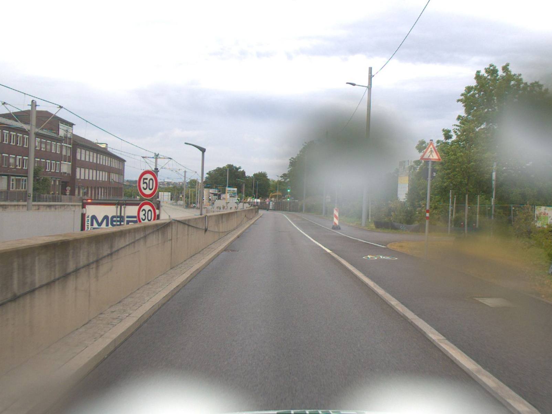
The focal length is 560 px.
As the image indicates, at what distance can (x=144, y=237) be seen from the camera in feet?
30.2

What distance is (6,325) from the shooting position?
4443 millimetres

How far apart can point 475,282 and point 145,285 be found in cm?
622

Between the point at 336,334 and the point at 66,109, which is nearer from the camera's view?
the point at 336,334

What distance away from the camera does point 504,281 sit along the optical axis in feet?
35.4

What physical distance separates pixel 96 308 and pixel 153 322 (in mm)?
824

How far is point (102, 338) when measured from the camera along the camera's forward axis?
5.87 m

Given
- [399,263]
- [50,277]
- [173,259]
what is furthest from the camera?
[399,263]

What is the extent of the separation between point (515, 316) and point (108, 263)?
17.9 ft

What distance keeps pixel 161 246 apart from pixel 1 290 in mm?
6270

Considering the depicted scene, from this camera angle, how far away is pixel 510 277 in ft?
37.1

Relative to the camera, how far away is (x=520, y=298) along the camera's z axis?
8.89 m

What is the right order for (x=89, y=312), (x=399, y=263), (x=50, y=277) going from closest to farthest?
(x=50, y=277)
(x=89, y=312)
(x=399, y=263)

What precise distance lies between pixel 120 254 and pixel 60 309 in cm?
223

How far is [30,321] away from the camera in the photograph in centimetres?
488

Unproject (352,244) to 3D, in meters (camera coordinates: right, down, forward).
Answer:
(3.05, 1.40, 22.02)

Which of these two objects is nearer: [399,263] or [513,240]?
[399,263]

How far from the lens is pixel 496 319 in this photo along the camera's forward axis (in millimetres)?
7224

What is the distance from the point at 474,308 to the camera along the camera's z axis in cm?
814

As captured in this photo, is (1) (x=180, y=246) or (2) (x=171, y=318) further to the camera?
(1) (x=180, y=246)

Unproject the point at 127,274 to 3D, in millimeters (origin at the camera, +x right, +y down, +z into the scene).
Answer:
(-2151, 935, 8144)

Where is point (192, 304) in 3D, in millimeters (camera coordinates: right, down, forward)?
(-1271, 1414, 8514)

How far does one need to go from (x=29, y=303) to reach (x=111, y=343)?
121 cm
